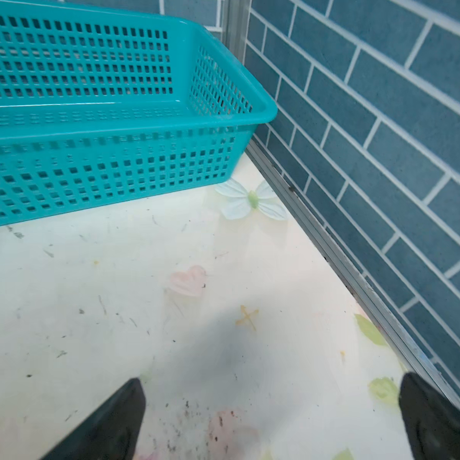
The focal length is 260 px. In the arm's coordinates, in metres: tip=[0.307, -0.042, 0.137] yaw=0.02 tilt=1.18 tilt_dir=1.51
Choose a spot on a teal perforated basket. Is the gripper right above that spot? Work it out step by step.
Teal perforated basket: at (54, 187)
Going straight down, the gripper lands at: (229, 429)
Offset right in the image ≈ -0.175 m
Offset up in the image ≈ 0.162 m
Image right, in the arm's axes = (cos(yaw), sin(yaw)) = (cos(0.02), sin(0.02)) = (1.000, 0.020)
Image up, in the arm's axes = (-sin(yaw), cos(yaw)) = (-0.020, 1.000)
Move = offset right × image right + offset up × image up = -0.175 × (1.000, 0.020) + 0.162 × (-0.020, 1.000) = (-0.178, 0.159) m
Target = tip + move = (0.307, -0.042) + (-0.178, 0.159) = (0.129, 0.117) m
Length of the move = √((-0.178)² + 0.159²) = 0.239 m
Lined up (within 0.02 m)? 0.239 ≥ 0.02, so no
